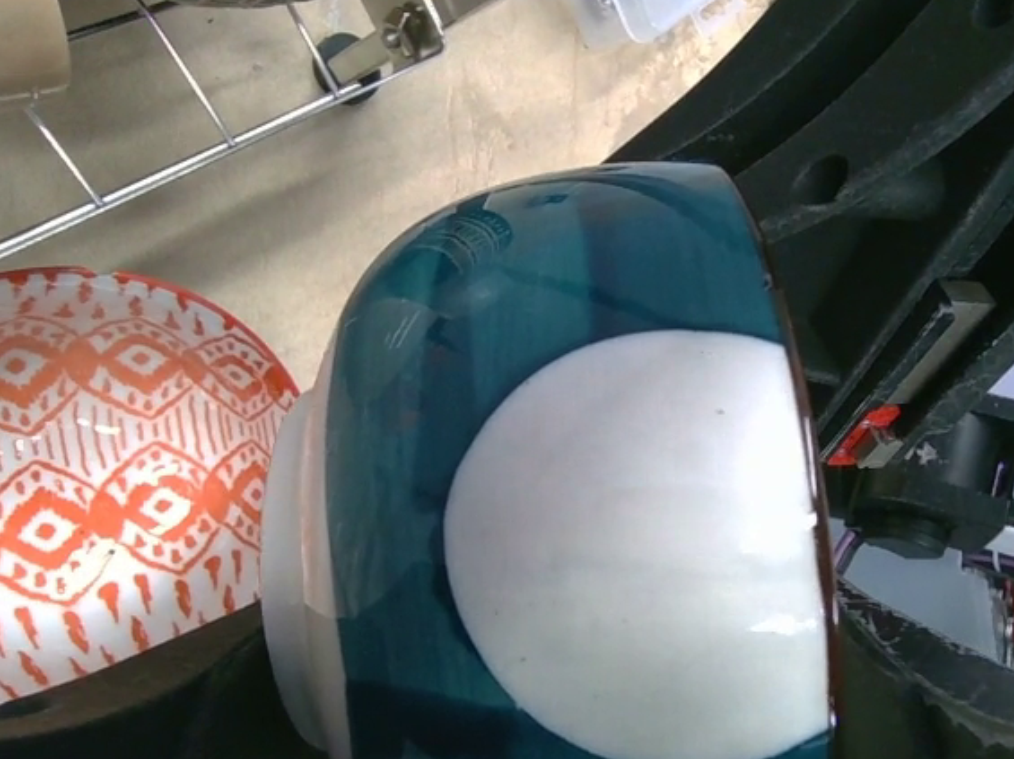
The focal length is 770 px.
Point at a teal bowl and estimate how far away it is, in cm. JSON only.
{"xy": [632, 576], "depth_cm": 7.3}
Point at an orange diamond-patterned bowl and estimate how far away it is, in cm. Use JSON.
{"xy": [22, 505], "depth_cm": 21.7}
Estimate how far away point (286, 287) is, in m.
0.274
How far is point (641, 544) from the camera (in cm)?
7.3
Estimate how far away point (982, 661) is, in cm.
9.0
